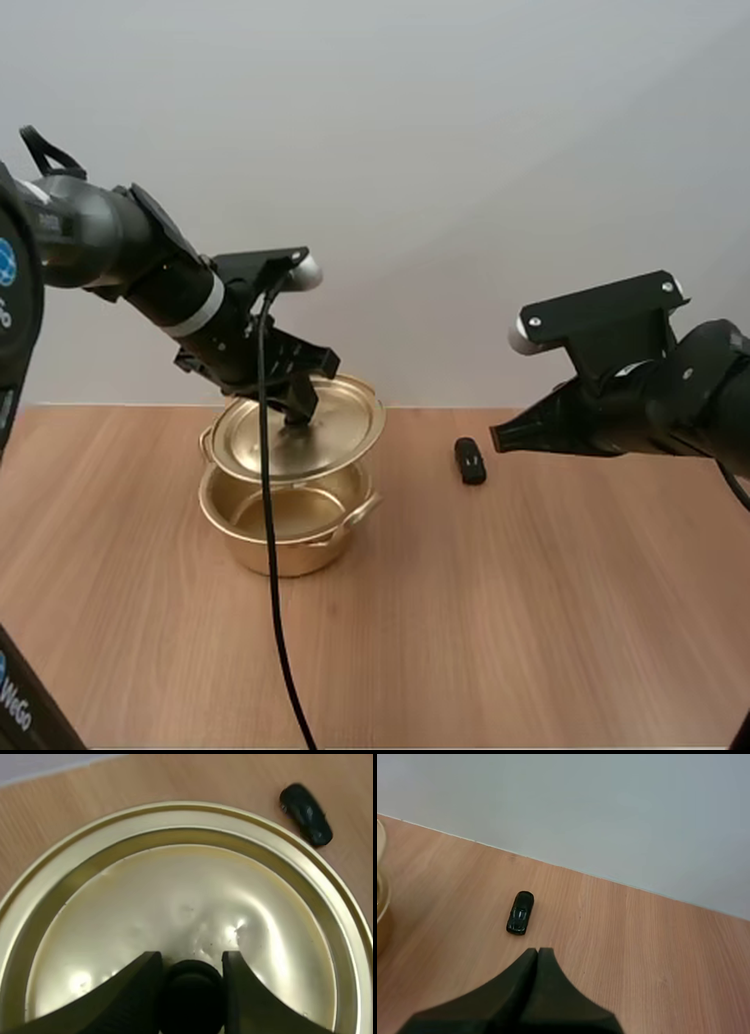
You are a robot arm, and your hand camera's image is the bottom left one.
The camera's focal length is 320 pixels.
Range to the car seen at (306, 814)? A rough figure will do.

It's about 305 millimetres away.

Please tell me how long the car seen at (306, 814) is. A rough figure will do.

It's about 67 millimetres long.

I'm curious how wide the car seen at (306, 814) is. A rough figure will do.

Probably around 28 millimetres.

